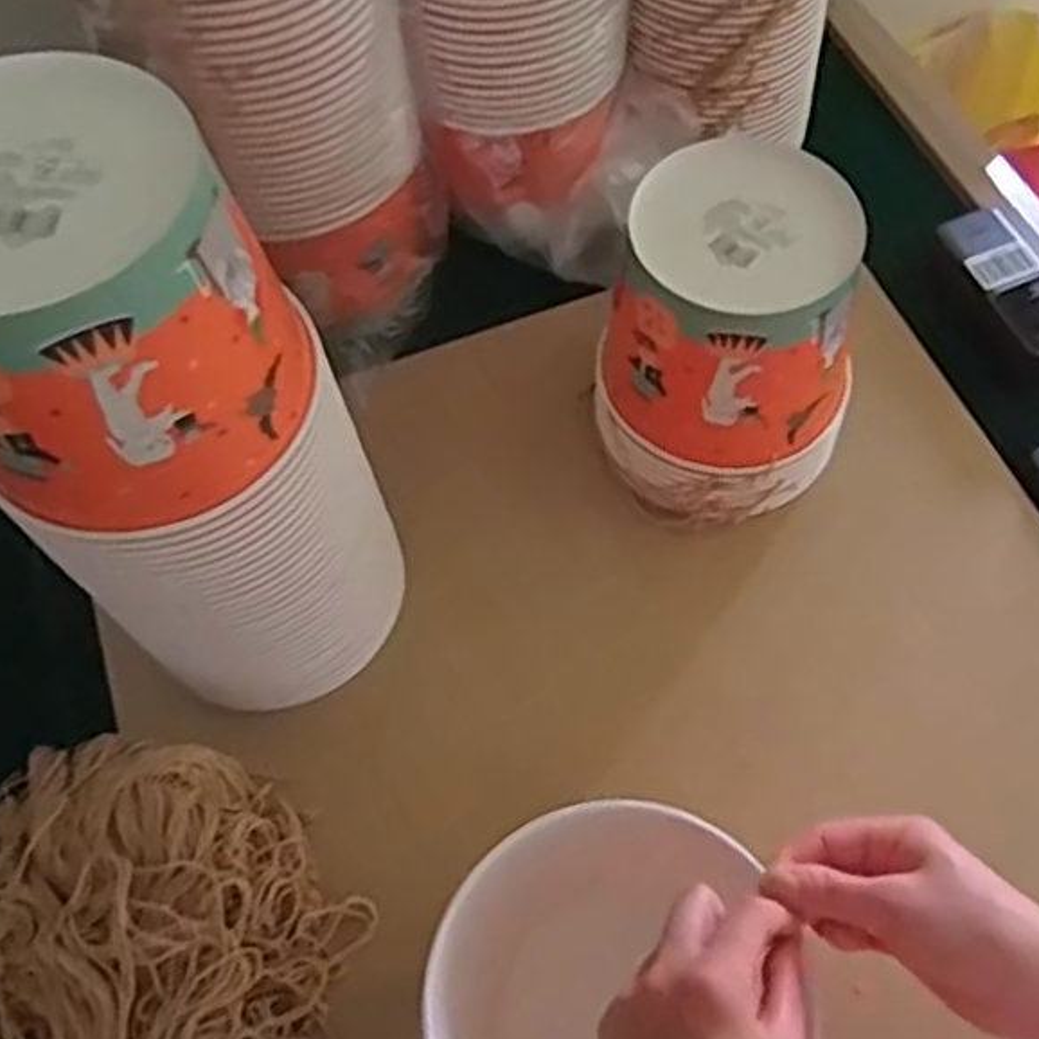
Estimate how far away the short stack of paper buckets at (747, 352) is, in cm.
67.2
